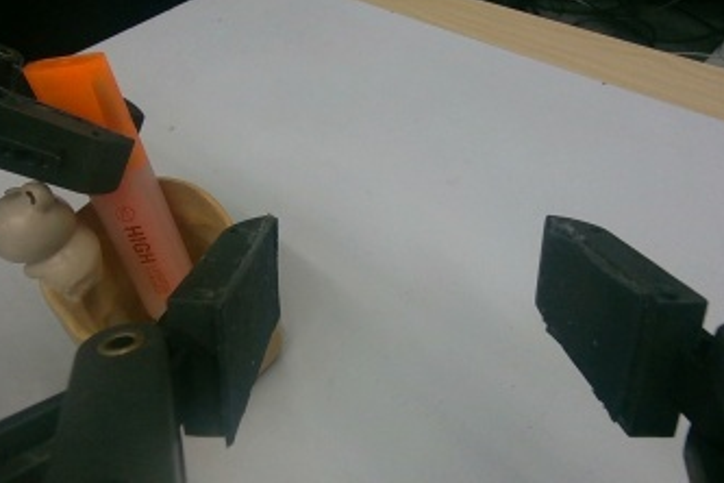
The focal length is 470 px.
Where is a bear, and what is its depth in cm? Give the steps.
Pixel: (35, 236)
Opposite edges: (24, 266), (73, 211)
Apparent size = sqrt((73 - 24)^2 + (266 - 211)^2) = 74 px
Real size ≈ 2.3 cm
Depth = focal length * real size / apparent size = 470 * 2.3 / 74 = 14.6 cm
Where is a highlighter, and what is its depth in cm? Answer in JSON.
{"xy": [75, 85], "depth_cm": 15.2}
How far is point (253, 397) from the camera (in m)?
0.207
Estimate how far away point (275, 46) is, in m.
0.411
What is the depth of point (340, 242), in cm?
25.9
